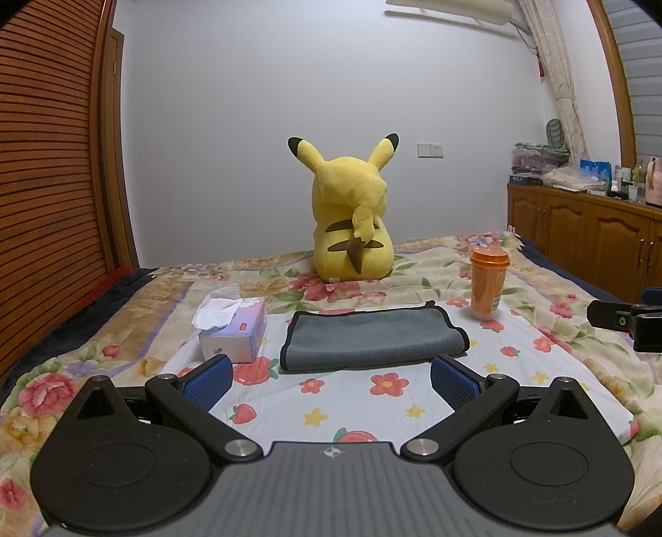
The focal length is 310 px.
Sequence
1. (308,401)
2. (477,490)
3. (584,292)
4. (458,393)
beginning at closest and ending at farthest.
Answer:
1. (477,490)
2. (458,393)
3. (308,401)
4. (584,292)

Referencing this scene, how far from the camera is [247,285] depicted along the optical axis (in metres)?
0.921

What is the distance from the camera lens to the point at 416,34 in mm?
1456

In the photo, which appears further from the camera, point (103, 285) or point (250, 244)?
point (250, 244)

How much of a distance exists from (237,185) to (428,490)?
189.6cm

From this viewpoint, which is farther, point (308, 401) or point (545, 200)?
point (545, 200)

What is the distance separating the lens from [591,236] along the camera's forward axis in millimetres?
1129

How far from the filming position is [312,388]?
417 mm

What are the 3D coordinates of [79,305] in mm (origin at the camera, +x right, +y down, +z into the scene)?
(-703, 54, 629)

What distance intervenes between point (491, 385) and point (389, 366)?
0.379 meters

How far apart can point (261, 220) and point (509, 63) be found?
211.4cm

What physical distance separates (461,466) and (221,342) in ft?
1.550

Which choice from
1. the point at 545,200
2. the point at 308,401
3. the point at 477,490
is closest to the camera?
the point at 477,490

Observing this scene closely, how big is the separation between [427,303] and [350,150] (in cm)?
136.3

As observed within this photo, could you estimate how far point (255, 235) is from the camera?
184.0 cm

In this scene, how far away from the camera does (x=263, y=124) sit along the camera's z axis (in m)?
1.615

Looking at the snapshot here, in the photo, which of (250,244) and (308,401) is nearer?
(308,401)

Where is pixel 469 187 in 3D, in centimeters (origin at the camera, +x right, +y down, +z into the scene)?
(89.6, -65.3, 183.9)

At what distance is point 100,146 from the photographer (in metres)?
0.700

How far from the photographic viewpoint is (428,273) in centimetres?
88.8

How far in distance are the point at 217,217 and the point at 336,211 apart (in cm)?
119.8

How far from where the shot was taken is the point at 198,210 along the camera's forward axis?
1.747 metres

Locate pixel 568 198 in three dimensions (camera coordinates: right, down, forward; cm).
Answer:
(125.6, -46.8, 125.5)
